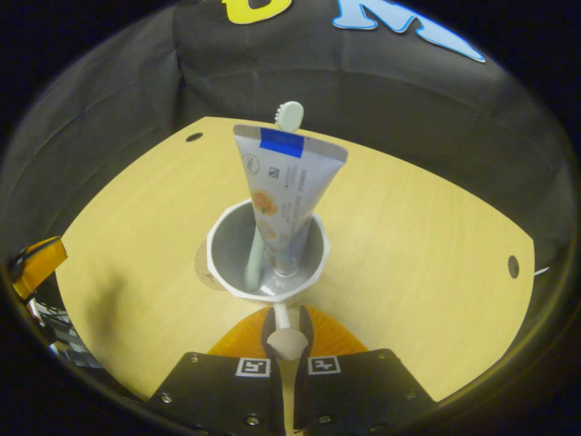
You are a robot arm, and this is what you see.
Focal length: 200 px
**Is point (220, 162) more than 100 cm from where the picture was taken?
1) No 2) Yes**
1

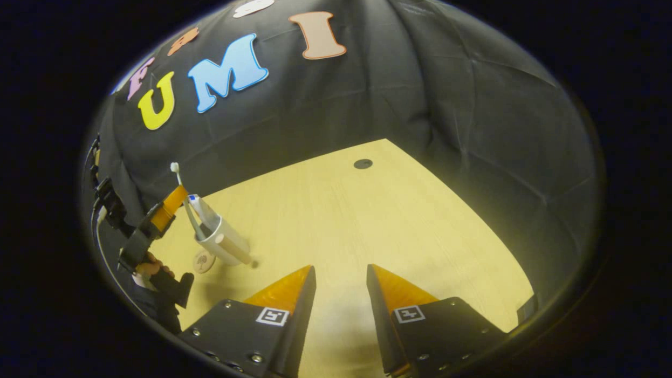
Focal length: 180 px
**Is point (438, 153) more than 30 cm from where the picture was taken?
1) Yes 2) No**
1

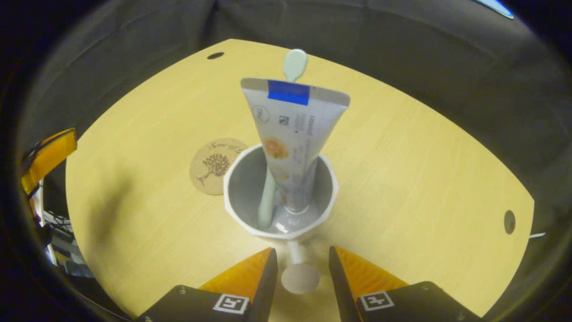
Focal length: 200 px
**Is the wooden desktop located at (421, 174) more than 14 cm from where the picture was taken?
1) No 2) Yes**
2

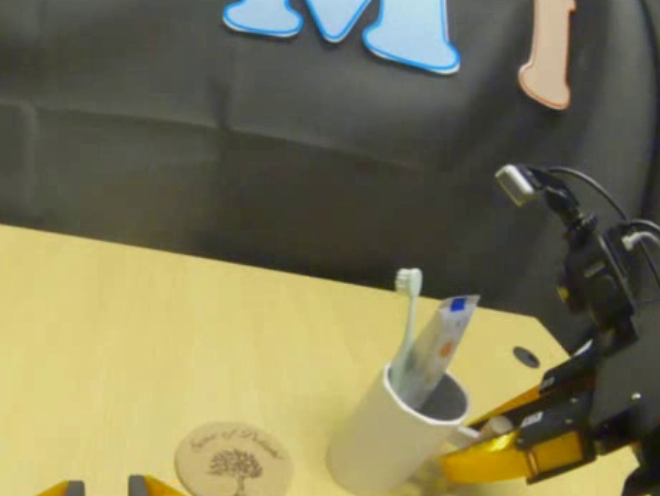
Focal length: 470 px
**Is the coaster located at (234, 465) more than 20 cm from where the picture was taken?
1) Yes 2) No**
1

